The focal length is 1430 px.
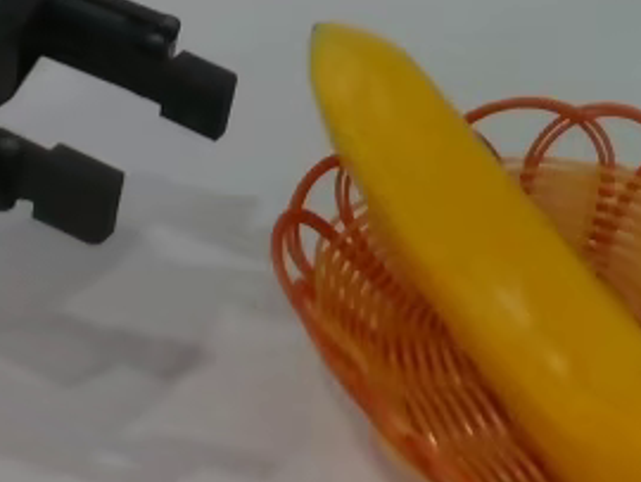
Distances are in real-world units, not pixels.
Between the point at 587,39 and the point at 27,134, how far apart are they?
0.211 metres

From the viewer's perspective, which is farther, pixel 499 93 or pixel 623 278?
pixel 499 93

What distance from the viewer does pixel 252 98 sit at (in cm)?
52.5

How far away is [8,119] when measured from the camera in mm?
527

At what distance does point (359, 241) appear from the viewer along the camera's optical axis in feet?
1.237

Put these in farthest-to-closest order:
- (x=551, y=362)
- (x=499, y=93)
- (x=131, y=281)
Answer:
(x=499, y=93) → (x=131, y=281) → (x=551, y=362)

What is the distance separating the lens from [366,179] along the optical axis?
35.7 centimetres

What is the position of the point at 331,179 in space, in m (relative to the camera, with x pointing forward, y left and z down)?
(0.420, -0.003, -0.018)

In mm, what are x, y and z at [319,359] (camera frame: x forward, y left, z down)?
(389, 0, 32)

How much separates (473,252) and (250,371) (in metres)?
0.083

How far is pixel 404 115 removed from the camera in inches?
14.01

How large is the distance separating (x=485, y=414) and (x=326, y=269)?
54mm

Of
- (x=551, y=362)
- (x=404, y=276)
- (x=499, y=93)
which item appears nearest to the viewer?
(x=551, y=362)

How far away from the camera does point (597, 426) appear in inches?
11.73

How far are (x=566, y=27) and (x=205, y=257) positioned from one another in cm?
19.6

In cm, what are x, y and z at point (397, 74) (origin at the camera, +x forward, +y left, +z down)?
(36.4, -1.9, -4.2)

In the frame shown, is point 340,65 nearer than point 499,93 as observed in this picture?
Yes

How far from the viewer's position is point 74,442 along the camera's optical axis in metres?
0.372

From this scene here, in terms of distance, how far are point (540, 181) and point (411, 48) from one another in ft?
0.555

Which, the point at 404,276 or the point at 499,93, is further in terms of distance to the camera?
the point at 499,93

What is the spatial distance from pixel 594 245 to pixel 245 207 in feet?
0.408

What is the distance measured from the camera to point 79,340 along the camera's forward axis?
0.409 m

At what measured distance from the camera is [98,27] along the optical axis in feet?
1.264
